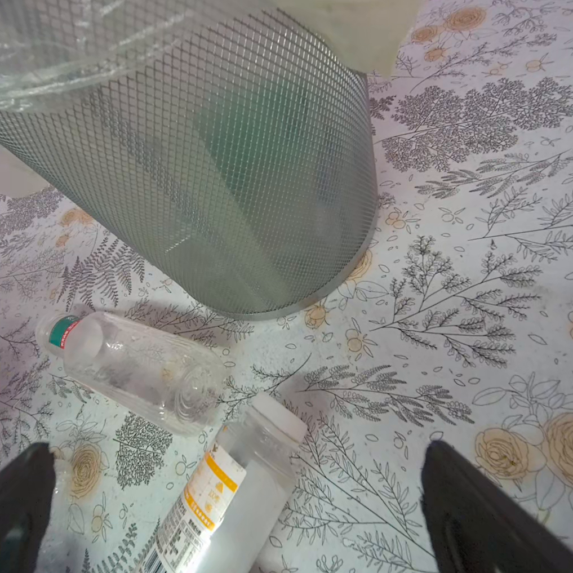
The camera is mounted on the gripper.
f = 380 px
The white-capped bottle at column 156, row 372 lies roughly 10 inches from the fingertips.
